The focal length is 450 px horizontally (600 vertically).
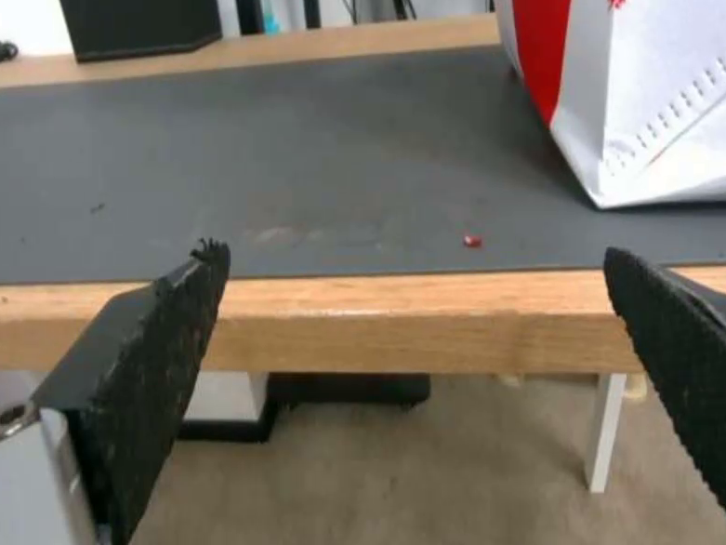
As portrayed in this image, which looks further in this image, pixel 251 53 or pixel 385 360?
pixel 251 53

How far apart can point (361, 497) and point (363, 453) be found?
3.94 inches

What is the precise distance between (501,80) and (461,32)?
0.23 meters

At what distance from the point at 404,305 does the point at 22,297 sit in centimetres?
18.6

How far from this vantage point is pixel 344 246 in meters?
0.22

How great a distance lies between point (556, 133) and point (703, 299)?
0.533 feet

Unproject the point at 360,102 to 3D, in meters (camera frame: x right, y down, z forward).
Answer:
(-0.002, -0.112, 0.394)

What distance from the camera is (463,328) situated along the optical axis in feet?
0.63

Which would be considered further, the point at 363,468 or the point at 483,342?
the point at 363,468

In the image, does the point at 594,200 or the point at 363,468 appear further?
the point at 363,468

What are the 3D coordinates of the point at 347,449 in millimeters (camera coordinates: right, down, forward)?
(-37, 330, 1143)

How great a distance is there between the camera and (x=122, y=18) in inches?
27.74

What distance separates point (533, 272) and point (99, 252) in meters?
0.22

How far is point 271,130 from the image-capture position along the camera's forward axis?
36.2 cm

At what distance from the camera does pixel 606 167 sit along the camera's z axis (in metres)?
0.21

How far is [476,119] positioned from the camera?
1.103ft

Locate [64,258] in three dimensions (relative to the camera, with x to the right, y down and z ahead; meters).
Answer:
(-0.157, -0.006, 0.245)

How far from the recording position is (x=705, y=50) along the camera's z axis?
189 millimetres

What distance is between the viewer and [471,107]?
356mm

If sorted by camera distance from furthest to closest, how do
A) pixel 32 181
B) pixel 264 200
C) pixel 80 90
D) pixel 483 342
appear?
pixel 80 90, pixel 32 181, pixel 264 200, pixel 483 342

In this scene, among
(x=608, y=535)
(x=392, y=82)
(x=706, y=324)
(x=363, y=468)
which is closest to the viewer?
(x=706, y=324)

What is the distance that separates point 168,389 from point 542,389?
4.122 ft

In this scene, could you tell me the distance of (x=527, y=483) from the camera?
3.362 feet
